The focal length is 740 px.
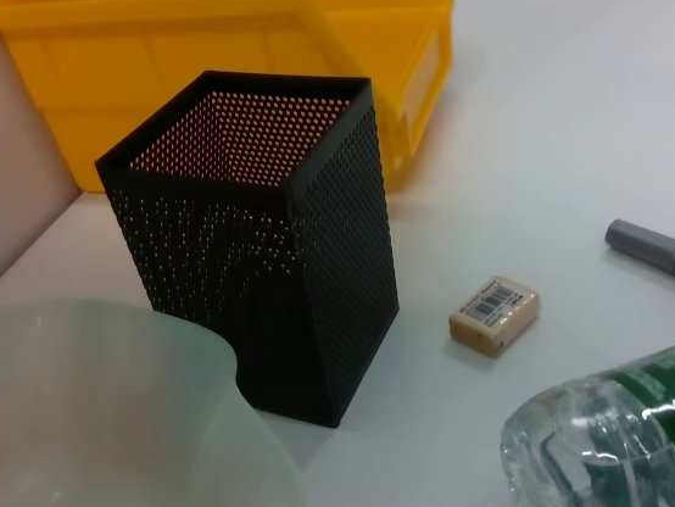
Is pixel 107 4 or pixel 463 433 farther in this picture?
pixel 107 4

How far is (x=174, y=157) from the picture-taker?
27.6 cm

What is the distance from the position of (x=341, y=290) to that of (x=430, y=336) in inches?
2.51

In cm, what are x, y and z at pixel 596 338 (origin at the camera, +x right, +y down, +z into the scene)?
(10.1, 3.3, 29.5)

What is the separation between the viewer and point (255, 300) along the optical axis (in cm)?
25.0

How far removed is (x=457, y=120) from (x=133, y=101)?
0.625 ft

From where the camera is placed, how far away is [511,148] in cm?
41.8

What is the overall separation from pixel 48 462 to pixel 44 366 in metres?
0.037

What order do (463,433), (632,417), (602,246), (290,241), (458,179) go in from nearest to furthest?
(632,417), (290,241), (463,433), (602,246), (458,179)

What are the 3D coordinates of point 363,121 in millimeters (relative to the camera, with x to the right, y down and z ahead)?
(9, -45, 257)

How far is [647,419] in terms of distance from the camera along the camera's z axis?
0.192 m

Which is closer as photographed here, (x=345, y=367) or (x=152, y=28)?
(x=345, y=367)

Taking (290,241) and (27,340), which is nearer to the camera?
(290,241)

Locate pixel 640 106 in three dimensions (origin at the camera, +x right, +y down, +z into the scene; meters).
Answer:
(0.170, -0.083, 0.430)

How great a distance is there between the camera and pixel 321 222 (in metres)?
0.238

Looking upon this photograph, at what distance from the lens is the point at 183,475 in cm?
24.8

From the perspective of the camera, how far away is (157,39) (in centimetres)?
35.4

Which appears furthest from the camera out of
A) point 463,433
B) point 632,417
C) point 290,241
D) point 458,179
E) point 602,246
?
point 458,179

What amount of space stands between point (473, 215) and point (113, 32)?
0.196 m

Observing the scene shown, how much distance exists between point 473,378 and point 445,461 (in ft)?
0.132

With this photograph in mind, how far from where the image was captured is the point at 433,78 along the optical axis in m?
0.420

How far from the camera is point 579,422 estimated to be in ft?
0.642

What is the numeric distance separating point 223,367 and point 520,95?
30.3 cm
